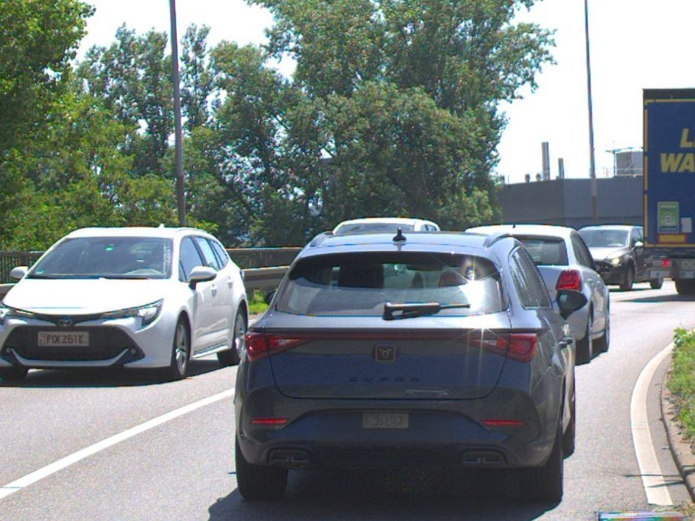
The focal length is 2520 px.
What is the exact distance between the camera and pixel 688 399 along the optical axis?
19.7m

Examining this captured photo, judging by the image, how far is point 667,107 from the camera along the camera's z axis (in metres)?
48.1

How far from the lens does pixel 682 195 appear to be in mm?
48288

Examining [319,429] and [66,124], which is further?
[66,124]

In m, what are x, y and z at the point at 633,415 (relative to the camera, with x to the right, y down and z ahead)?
(2.15, 1.16, 18.92)

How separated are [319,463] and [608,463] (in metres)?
3.71

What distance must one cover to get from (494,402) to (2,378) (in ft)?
39.6

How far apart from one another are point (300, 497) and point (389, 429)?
1188 millimetres

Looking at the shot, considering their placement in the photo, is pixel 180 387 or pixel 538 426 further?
pixel 180 387

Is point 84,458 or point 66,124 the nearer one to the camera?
point 84,458

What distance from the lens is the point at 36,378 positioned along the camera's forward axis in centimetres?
2354

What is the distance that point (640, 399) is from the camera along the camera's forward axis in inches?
807

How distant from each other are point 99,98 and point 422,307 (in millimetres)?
29298

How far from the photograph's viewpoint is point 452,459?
1225 cm

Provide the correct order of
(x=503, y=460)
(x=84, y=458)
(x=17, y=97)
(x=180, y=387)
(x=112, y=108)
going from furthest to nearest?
1. (x=112, y=108)
2. (x=17, y=97)
3. (x=180, y=387)
4. (x=84, y=458)
5. (x=503, y=460)

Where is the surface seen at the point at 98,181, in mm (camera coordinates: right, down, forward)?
(-4765, -1504, 48264)

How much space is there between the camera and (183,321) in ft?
77.2

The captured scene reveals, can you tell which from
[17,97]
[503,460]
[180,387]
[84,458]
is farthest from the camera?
[17,97]

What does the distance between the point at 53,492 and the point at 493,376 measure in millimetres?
3109

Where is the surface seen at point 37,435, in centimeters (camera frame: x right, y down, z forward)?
(-216, 121, 1761)

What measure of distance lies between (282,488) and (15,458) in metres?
3.23

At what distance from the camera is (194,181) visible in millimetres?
48825

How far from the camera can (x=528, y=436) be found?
12.2 metres
